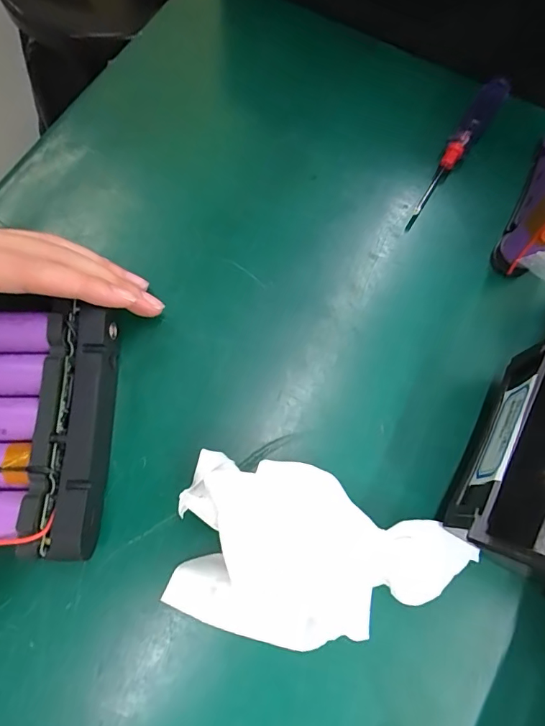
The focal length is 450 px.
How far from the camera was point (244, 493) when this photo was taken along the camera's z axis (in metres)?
0.202

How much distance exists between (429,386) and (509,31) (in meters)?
0.257

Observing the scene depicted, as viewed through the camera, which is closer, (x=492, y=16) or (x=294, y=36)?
(x=492, y=16)

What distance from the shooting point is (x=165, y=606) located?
0.207 meters

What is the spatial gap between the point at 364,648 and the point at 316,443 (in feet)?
0.309

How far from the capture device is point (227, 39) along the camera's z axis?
41.4 cm

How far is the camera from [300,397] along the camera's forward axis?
0.793ft

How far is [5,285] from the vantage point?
0.202 m

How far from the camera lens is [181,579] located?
20.9 centimetres

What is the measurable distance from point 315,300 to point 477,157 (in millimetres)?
146

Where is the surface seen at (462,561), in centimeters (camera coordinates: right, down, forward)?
(9.0, 9.4, 21.3)

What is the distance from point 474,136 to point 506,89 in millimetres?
43

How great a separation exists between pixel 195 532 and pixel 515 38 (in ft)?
1.296

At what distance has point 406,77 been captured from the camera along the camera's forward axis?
33.9cm

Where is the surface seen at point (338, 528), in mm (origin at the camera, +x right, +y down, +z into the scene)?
(30, 76, 205)

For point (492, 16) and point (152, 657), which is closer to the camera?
point (152, 657)

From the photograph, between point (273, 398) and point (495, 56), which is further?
point (495, 56)

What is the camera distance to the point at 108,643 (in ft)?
0.662

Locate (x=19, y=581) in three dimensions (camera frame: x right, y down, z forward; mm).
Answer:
(-116, 100, 206)

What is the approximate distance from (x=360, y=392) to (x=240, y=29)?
1.078ft

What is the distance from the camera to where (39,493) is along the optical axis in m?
0.196

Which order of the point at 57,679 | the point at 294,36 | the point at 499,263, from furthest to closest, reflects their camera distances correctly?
1. the point at 294,36
2. the point at 499,263
3. the point at 57,679

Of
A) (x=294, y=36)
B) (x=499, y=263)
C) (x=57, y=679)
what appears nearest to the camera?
(x=57, y=679)
